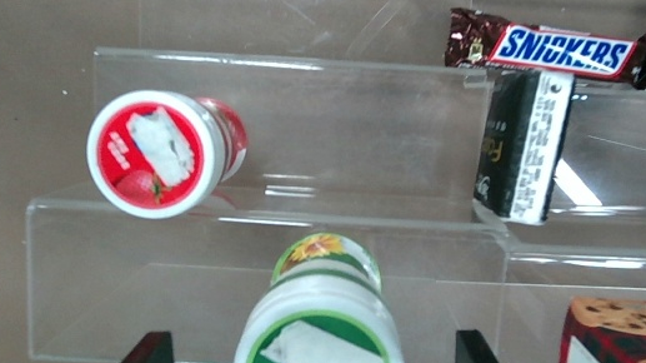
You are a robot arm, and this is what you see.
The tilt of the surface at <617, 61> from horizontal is 3 deg.
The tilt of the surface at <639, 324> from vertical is 3 deg.
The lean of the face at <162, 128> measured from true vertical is 89 deg.
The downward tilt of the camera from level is 82 deg.
